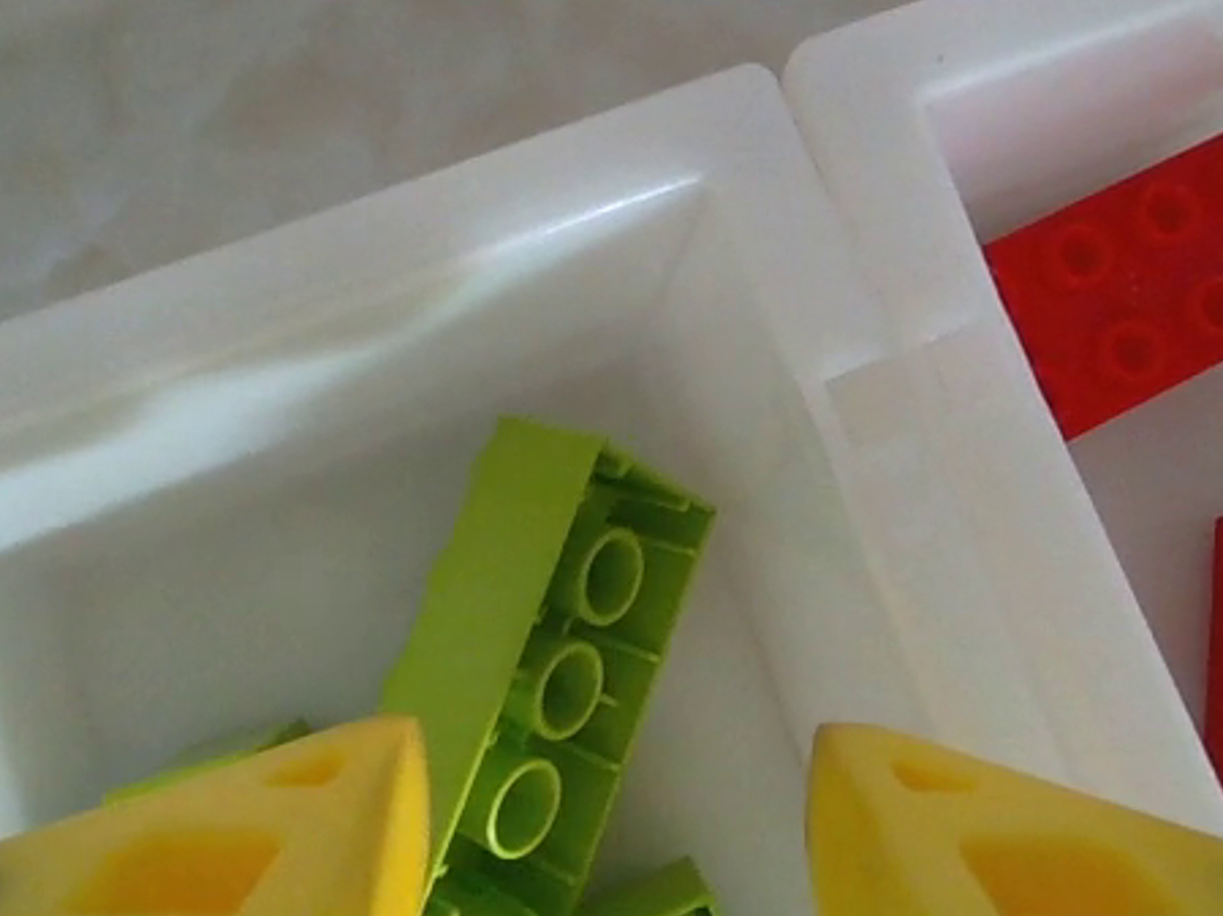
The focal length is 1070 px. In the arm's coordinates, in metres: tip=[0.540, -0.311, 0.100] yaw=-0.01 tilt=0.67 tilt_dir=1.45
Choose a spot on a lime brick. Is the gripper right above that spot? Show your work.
Lime brick: at (547, 675)
Going straight down, the gripper lands at: (584, 719)
Gap right in the image ≈ -0.005 m
Gap up in the image ≈ 0.006 m
Image right, in the arm's axes = (cos(yaw), sin(yaw)) = (cos(-0.01), sin(-0.01)) = (1.000, -0.010)
Image up, in the arm's axes = (-sin(yaw), cos(yaw)) = (0.010, 1.000)
Move = gap right × image right + gap up × image up = -0.005 × (1.000, -0.010) + 0.006 × (0.010, 1.000) = (-0.005, 0.006) m
Goal = tip + move = (0.540, -0.311) + (-0.005, 0.006) = (0.535, -0.305) m
Distance to move = √((-0.005)² + 0.006²) = 0.008 m
Lined up (within 0.02 m)? 0.008 < 0.02, so yes
